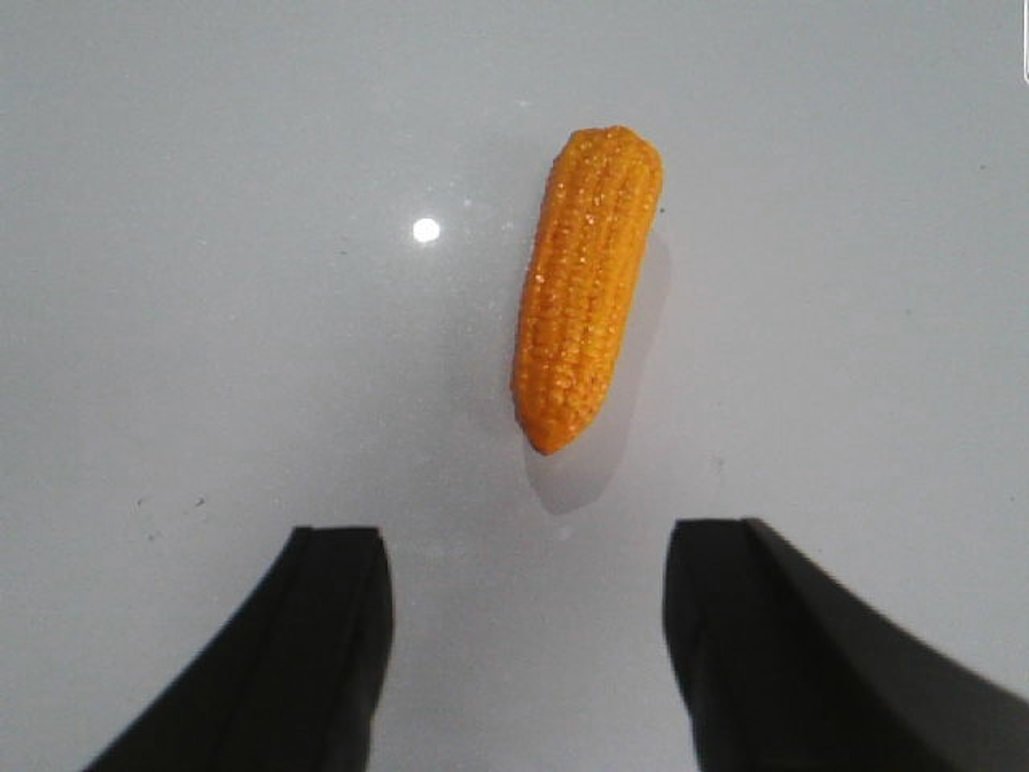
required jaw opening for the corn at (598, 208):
0.041 m
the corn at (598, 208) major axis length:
0.133 m
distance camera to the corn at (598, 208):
0.305 m
